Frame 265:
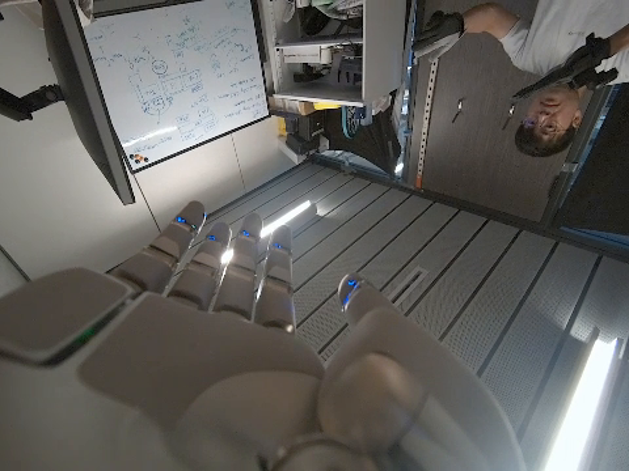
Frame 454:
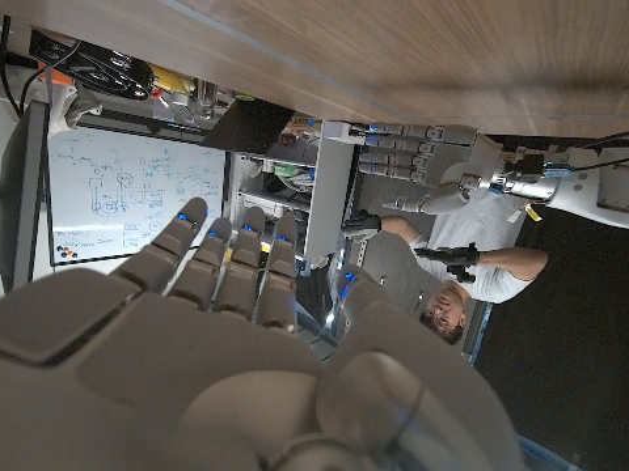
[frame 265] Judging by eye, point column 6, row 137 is 4.9 ft from the camera.
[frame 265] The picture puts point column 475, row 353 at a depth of 4.8 ft.
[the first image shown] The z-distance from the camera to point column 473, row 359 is 4.7 ft.
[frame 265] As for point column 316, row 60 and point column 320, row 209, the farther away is point column 320, row 209.
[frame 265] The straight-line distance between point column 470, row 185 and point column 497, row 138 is 1.1 ft.
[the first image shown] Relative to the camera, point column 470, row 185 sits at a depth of 7.3 ft.
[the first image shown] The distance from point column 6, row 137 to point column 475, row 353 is 8.9 ft.
